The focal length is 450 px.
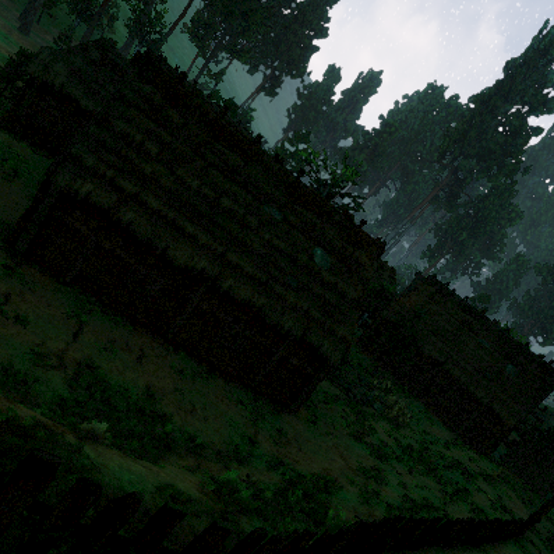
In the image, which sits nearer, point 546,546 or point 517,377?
point 546,546

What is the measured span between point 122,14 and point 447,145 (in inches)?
2363

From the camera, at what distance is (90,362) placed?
41.5ft

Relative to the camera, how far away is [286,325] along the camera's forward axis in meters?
17.0

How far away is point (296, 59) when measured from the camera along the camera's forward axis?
8065 centimetres

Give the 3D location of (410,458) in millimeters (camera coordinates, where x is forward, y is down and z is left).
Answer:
(21530, 9172, -6723)

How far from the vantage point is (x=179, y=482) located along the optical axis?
746cm

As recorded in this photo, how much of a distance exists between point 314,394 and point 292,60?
239 ft

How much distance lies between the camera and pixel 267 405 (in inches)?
689

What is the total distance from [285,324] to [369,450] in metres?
7.37

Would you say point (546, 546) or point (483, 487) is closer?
point (546, 546)

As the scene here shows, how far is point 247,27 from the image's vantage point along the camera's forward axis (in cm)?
7246

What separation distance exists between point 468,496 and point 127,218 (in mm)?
18443

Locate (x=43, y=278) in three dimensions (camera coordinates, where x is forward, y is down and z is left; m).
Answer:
(15.07, 0.13, 7.75)

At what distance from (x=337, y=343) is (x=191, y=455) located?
26.1 feet

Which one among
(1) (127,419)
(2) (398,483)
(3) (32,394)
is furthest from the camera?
(2) (398,483)

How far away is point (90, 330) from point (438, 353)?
25.8 meters

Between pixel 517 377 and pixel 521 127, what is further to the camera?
pixel 521 127

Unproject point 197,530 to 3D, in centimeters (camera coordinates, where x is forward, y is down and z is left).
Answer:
(629, 376, 117)

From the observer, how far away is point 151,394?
13182 millimetres

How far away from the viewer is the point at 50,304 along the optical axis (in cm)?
1396

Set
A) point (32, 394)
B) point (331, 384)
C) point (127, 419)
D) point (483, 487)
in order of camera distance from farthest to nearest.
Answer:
point (331, 384) > point (483, 487) > point (127, 419) > point (32, 394)

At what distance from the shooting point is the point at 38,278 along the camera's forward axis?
48.7 ft
